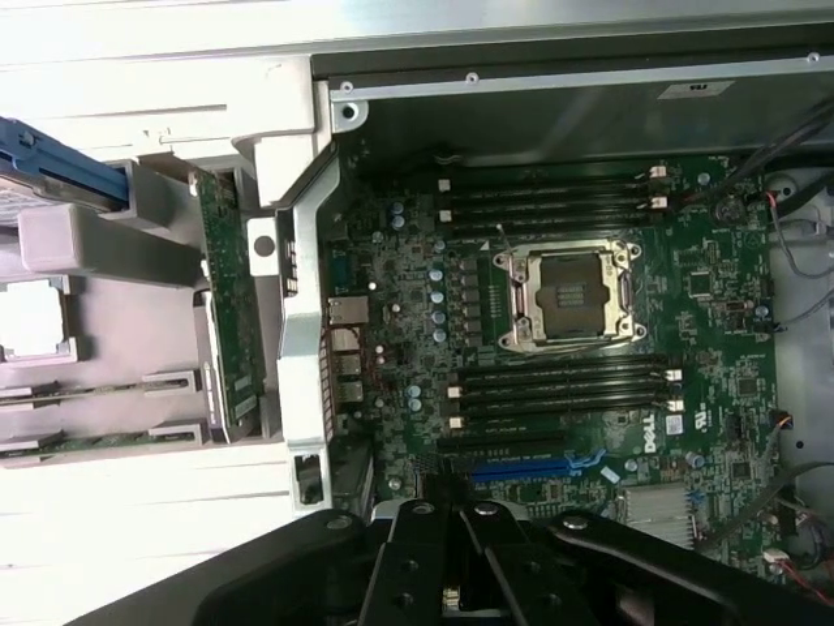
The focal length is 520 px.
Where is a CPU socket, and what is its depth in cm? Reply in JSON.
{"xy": [571, 299], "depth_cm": 35.3}
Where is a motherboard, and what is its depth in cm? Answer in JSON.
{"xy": [551, 331], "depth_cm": 35.3}
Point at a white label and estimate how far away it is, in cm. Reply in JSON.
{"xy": [687, 90], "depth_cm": 24.5}
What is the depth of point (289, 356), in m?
0.205
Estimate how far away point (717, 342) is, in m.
0.358
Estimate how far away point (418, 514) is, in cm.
10.9
